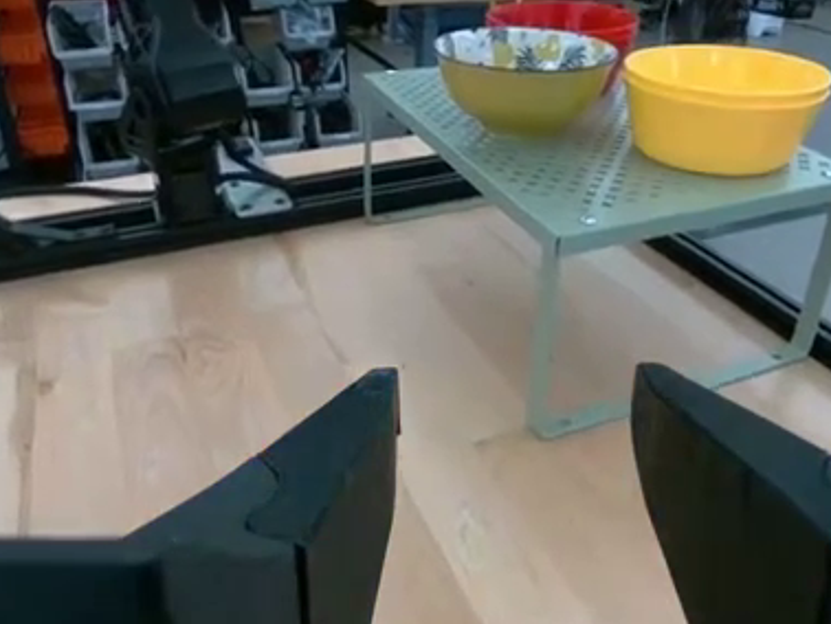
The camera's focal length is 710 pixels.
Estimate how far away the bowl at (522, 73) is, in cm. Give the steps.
Real span ≈ 9.8 cm
Edge pixels: (445, 82), (605, 82)
Span in the image = 605 − 445 = 160 px
Depth = focal length × real span ÷ span in the image = 710 × 9.8 ÷ 160 = 43.5 cm
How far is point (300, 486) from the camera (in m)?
0.067
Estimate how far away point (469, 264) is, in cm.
59.6
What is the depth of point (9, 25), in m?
2.138
